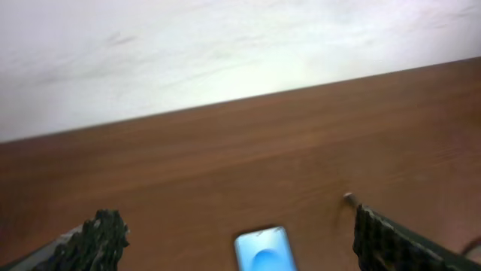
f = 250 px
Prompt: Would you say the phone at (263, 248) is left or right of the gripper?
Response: right

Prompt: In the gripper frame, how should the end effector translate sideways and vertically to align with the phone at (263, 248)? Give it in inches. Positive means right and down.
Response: (1.3, 9.0)

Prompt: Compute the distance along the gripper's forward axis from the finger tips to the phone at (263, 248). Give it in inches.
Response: 6.9

